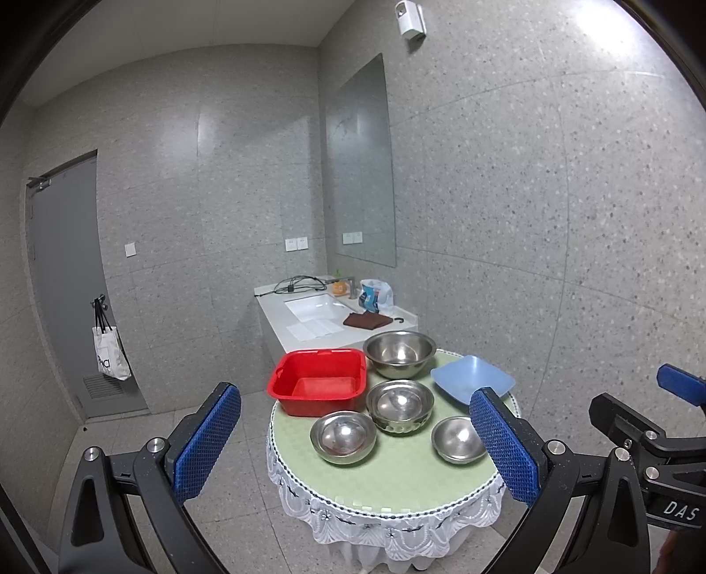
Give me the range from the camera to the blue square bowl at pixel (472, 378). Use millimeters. 644 mm
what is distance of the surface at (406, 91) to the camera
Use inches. 36.8 in
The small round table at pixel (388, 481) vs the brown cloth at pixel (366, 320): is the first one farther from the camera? no
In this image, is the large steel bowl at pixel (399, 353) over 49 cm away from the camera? yes
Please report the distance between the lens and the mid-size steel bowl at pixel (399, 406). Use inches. 22.4 in
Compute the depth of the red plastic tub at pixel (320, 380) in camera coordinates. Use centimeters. 73.5 cm
